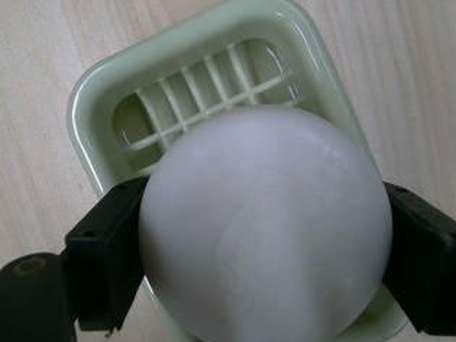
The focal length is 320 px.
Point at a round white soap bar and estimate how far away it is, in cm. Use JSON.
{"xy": [265, 232], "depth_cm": 6.6}
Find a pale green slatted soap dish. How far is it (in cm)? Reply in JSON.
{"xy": [242, 57], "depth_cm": 10.9}
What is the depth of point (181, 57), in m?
0.099
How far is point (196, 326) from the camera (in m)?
0.073
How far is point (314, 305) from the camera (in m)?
0.068
